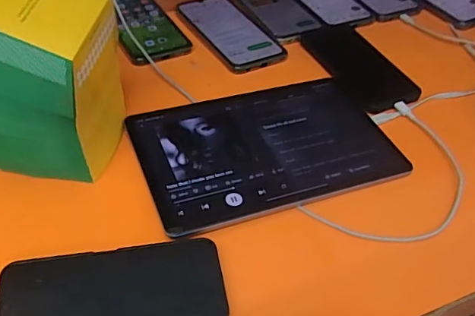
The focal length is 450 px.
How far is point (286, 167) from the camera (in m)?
0.454
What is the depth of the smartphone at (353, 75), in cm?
55.3
